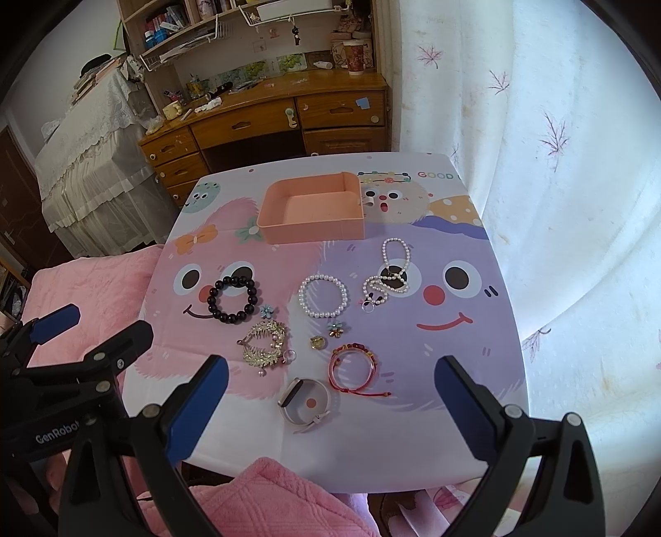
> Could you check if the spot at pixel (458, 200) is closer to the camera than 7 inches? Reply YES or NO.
NO
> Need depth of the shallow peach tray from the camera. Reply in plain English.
I'd say 15.8 inches.
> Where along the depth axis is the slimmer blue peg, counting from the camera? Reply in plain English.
I don't see the slimmer blue peg anywhere in the frame.
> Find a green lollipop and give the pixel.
I can't see the green lollipop here.
